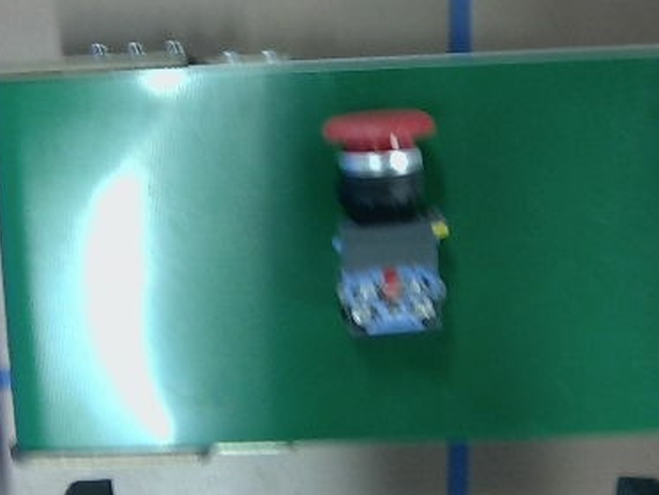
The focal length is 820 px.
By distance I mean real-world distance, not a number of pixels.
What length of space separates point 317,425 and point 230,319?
2.12 inches

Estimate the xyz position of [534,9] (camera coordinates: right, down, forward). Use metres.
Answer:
(0.092, -0.107, 0.365)

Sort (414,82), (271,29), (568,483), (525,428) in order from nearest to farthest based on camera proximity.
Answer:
(414,82)
(525,428)
(271,29)
(568,483)

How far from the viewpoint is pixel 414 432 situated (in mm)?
326

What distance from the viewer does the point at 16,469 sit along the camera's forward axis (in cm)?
40.1

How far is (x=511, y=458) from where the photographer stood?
0.40 m

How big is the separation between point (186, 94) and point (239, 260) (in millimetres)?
66

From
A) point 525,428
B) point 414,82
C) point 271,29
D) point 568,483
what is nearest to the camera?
point 414,82

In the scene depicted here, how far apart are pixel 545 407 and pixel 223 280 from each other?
0.441ft

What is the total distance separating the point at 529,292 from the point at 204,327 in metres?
0.13

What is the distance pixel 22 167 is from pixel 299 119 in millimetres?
107

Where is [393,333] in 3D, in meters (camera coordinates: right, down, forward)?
(0.025, 0.033, 0.320)

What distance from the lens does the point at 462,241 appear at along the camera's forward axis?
12.43 inches

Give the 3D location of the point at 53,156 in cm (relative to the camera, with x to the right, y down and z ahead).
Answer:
(-10.4, -3.4, 30.6)

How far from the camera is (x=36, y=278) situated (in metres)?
0.32

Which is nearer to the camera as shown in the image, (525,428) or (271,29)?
(525,428)

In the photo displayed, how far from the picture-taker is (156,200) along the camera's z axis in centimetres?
31.0

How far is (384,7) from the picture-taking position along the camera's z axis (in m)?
0.36

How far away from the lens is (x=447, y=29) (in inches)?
14.38

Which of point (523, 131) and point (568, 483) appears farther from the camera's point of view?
point (568, 483)

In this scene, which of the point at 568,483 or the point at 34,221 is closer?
the point at 34,221

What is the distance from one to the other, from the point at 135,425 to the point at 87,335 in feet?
0.13

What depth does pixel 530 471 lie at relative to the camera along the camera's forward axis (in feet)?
1.32
